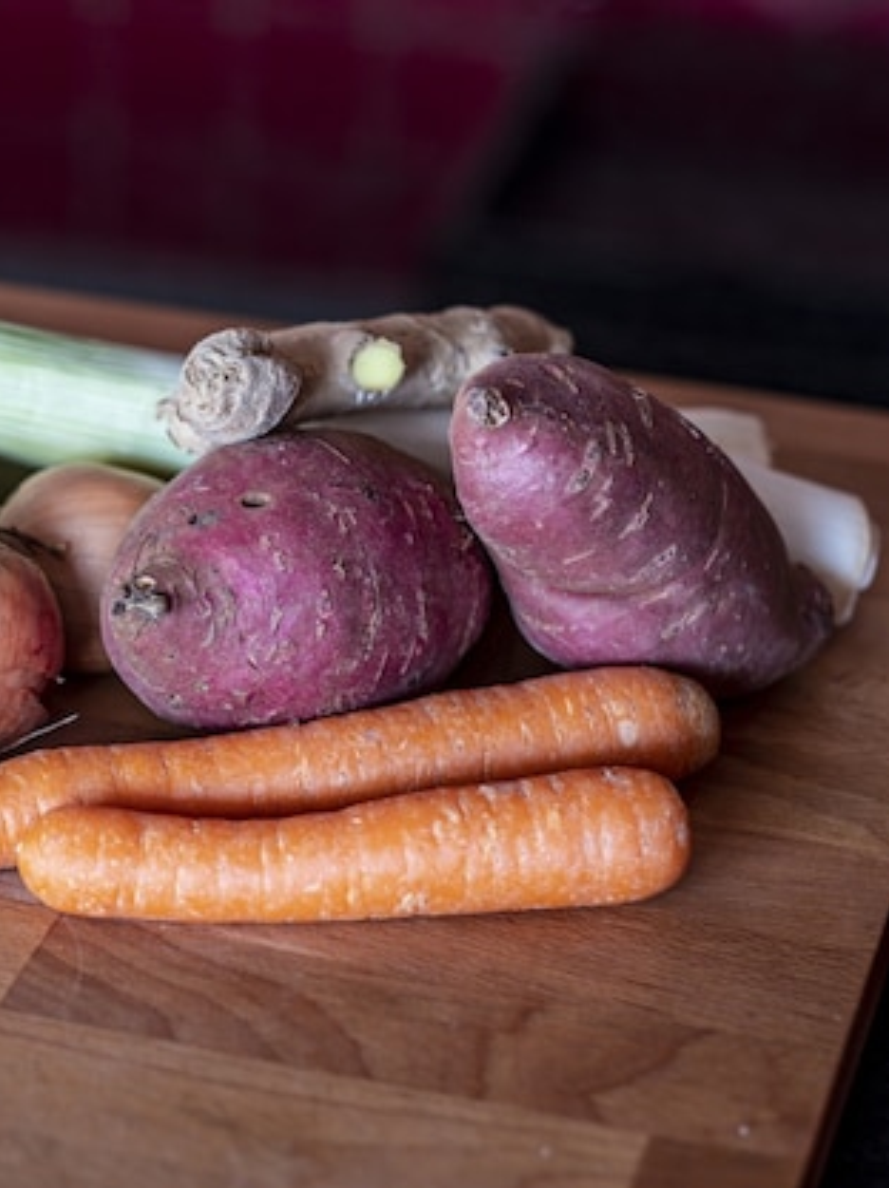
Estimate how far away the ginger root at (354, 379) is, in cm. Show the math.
Edge pixels: (159, 410), (571, 335)
Actual size ≈ 10.7 cm
Apparent size = sqrt((571 - 159)^2 + (410 - 335)^2) = 419 px
Focal length ≈ 3930 px
Distance = focal length * actual size / apparent size = 3930 * 10.7 / 419 = 100.4 cm
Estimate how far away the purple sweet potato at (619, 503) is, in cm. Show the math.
Edge pixels: (503, 357), (742, 691)
Actual size ≈ 10.1 cm
Apparent size = sqrt((742 - 503)^2 + (691 - 357)^2) = 411 px
Distance = focal length * actual size / apparent size = 3930 * 10.1 / 411 = 96.6 cm
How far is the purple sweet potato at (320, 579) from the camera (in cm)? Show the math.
Edge pixels: (101, 589), (495, 589)
Actual size ≈ 9.6 cm
Apparent size = 495 - 101 = 394 px
Distance = focal length * actual size / apparent size = 3930 * 9.6 / 394 = 95.8 cm
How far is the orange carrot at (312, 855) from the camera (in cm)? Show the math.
Edge pixels: (20, 881), (688, 830)
Actual size ≈ 15.6 cm
Apparent size = sqrt((688 - 20)^2 + (881 - 830)^2) = 670 px
Distance = focal length * actual size / apparent size = 3930 * 15.6 / 670 = 91.5 cm
